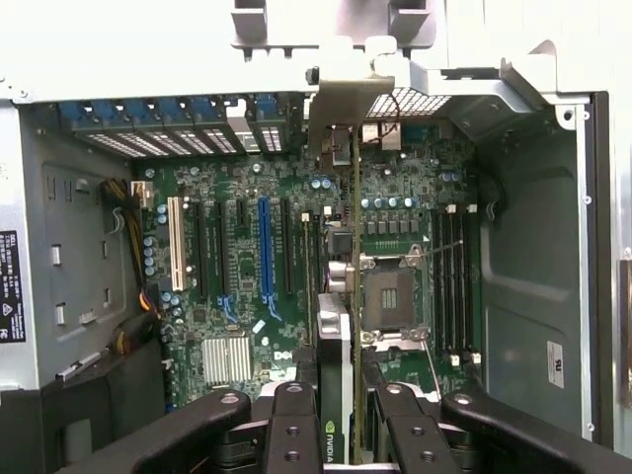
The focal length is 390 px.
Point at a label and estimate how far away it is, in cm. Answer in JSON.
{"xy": [554, 350], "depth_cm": 27.5}
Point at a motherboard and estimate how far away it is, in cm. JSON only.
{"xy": [247, 231], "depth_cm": 36.9}
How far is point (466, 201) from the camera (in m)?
0.37
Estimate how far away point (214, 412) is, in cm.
9.3
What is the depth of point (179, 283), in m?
0.35
